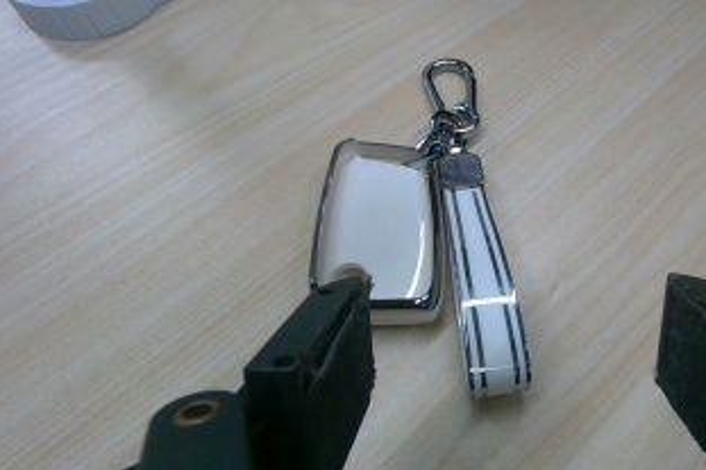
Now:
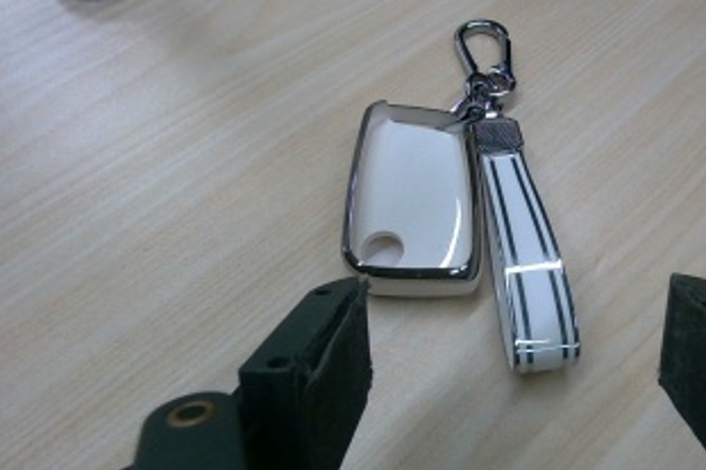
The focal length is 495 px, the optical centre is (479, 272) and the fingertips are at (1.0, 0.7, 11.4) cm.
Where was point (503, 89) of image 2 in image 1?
[467, 125]
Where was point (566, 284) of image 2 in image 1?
[519, 316]
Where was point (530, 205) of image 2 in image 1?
[487, 239]
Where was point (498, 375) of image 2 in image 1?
[457, 400]
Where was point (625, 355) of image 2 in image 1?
[578, 378]
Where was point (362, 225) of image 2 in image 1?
[329, 258]
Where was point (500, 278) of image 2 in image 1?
[458, 308]
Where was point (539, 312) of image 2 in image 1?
[492, 341]
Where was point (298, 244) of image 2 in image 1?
[269, 275]
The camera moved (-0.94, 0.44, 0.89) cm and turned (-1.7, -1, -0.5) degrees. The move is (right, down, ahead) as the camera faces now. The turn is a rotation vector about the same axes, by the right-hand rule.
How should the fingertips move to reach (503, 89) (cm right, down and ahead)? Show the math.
Match in image 1: (467, 125)
Lens distortion: small
Corrected for the turn = (467, 125) rotated by (1.7, 1, 0.5) degrees = (477, 109)
Parallax in x = 477 - 503 = -26 px
Pixels from centre = 477 - 479 = -2 px
Depth = (focal length · move right - pixels from centre · move ahead) / parallax = (495 · (-0.94) - (-2) · 0.89) / (-26) = (-465.3 - (-1.78)) / (-26) = -463.52 / (-26) = 17.8 cm
Right of the camera = (x - centre x) · depth / focal length = (503 - 479) · 17.8 / 495 = 0.9 cm
Down from the camera = (y - centre y) · depth / focal length = (89 - 272) · 17.8 / 495 = -6.6 cm
Offset = (right, down, depth) - fingertips = (0.9, -6.6, 17.8) - (1.0, 0.7, 11.4) = (-0.1, -7.3, 6.4) cm
Would closing now pinch that exact spot? no
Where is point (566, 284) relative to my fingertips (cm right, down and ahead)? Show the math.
Match in image 1: (519, 316)
Lens distortion: small
Corrected for the turn = (519, 316) rotated by (1.7, 1, 0.5) degrees = (527, 302)
Parallax in x = 527 - 566 = -39 px
Pixels from centre = 527 - 479 = 48 px
Depth = (focal length · move right - pixels from centre · move ahead) / parallax = (495 · (-0.94) - 48 · 0.89) / (-39) = (-465.3 - 42.72) / (-39) = -508.02 / (-39) = 13.0 cm
Right of the camera = (x - centre x) · depth / focal length = (566 - 479) · 13.0 / 495 = 2.3 cm
Down from the camera = (y - centre y) · depth / focal length = (284 - 272) · 13.0 / 495 = 0.3 cm
Offset = (right, down, depth) - fingertips = (2.3, 0.3, 13.0) - (1.0, 0.7, 11.4) = (1.3, -0.4, 1.6) cm
Would closing now pinch that exact spot? no
